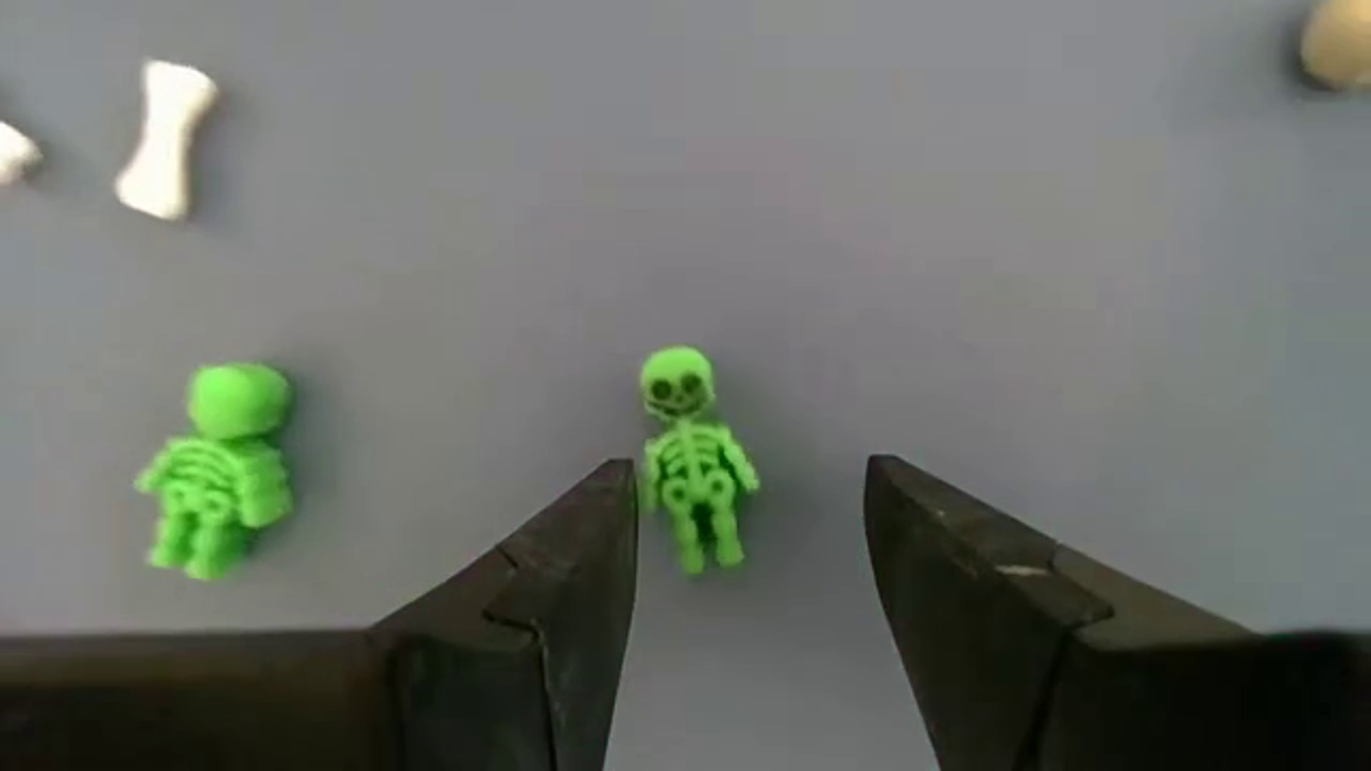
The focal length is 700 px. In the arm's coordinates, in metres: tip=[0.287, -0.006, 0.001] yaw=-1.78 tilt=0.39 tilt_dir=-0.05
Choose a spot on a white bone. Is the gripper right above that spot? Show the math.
White bone: at (163, 108)
Going straight down, the gripper lands at: (750, 500)
Error right in the picture ≈ -0.096 m
Error up in the picture ≈ 0.063 m
Picture right, in the arm's axes = (cos(yaw), sin(yaw)) = (cos(-1.78), sin(-1.78)) = (-0.208, -0.978)
Picture up, in the arm's axes = (-sin(yaw), cos(yaw)) = (0.978, -0.208)
Move = error right × picture right + error up × picture up = -0.096 × (-0.208, -0.978) + 0.063 × (0.978, -0.208) = (0.082, 0.081) m
New position = tip + move = (0.287, -0.006) + (0.082, 0.081) = (0.369, 0.075) m
Distance to move = √(0.082² + 0.081²) = 0.115 m
Lined up (within 0.02 m)? 0.115 ≥ 0.02, so no
